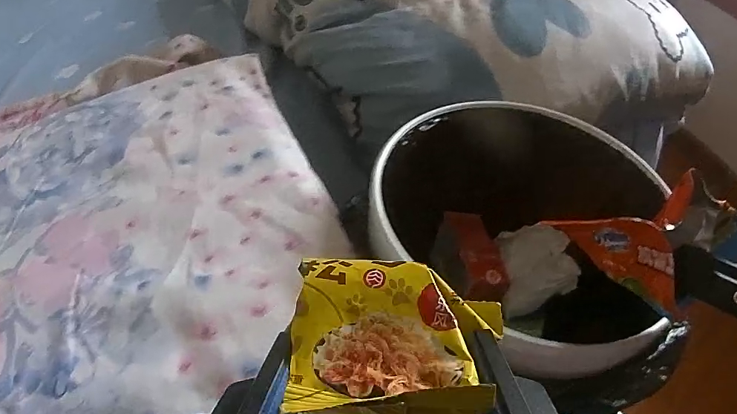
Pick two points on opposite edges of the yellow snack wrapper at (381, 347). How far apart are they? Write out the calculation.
Actual span ≈ 4.3 cm
Edge pixels: (290, 337), (471, 358)
Span in pixels = sqrt((471 - 290)^2 + (358 - 337)^2) = 182 px
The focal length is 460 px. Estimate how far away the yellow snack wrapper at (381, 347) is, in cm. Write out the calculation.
Distance from the camera = focal length * actual span / span in pixels = 460 * 4.3 / 182 = 10.9 cm
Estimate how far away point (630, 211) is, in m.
0.30
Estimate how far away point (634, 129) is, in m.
0.60
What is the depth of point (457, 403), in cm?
9.2
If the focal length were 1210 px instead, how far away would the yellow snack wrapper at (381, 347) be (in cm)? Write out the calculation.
Distance from the camera = focal length * actual span / span in pixels = 1210 * 4.3 / 182 = 28.6 cm
